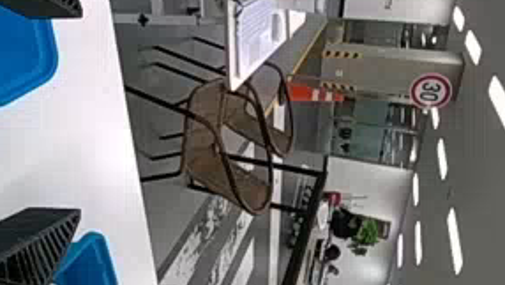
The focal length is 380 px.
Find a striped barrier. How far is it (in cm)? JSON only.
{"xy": [343, 55], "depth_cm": 801.7}
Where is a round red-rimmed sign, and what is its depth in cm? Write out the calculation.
Location: (429, 91)
Opposite edges: (431, 73), (431, 107)
Size in the image = 107 - 73 = 34 px
Physical size ~ 42.9 cm
Distance = focal length * physical size / size in the image = 380 * 42.9 / 34 = 479.5 cm
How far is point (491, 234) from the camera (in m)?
4.616
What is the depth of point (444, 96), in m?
4.565
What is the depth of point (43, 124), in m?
0.469
